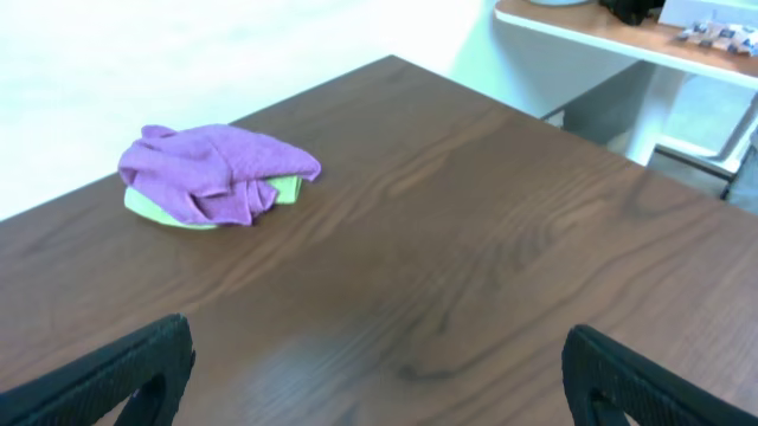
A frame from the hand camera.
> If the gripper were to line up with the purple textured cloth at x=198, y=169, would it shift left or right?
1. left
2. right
1. left
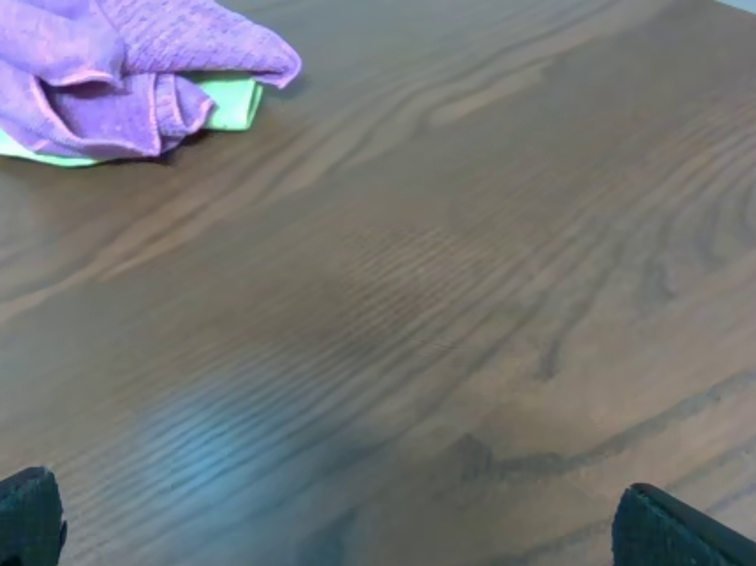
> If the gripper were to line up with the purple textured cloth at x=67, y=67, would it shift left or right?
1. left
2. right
1. left
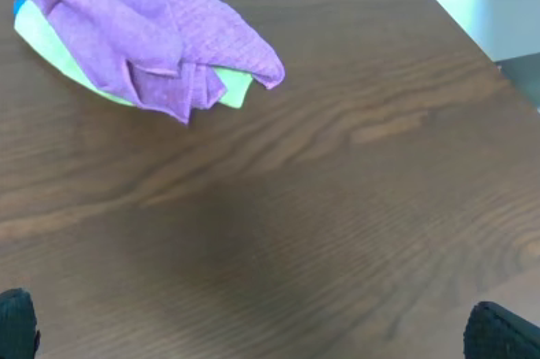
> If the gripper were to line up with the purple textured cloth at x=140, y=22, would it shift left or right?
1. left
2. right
1. left
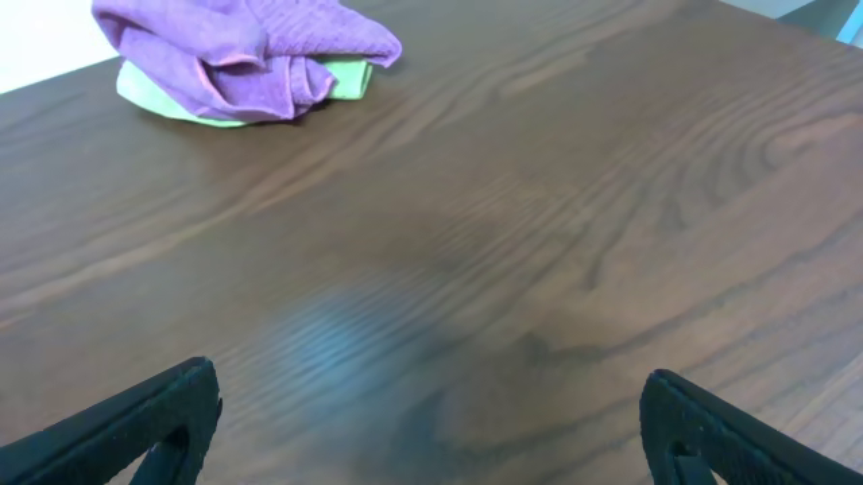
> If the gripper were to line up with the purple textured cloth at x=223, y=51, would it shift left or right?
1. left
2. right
1. left
